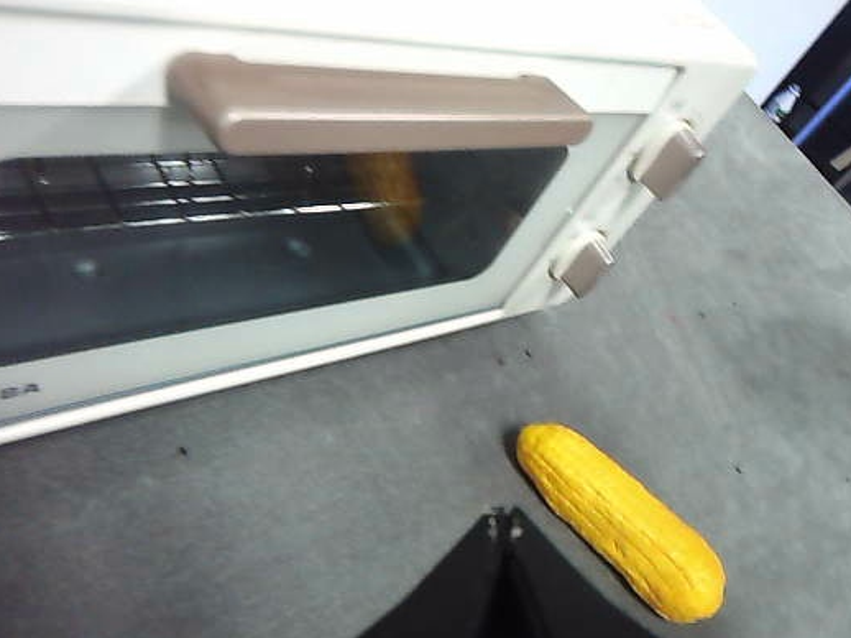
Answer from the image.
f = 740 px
(1) For 'the gripper does not have the corn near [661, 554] on its ___ side' to be inaccurate in the camera view, which word goes in the blank, left or right? Return JSON.
Solution: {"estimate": "right"}
(2) If the corn and the handle were packed into a tray keeping their left-to-right order from the photo, which end would the corn go in, left or right? Return JSON.
Solution: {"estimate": "right"}
(3) From the wrist camera's view, which side of the handle faces toward the gripper: right or left? Return JSON.
Solution: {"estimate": "right"}
(4) Does a band rising from the image's bottom edge touch the handle before it touches the corn? Return JSON.
Solution: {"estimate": "no"}
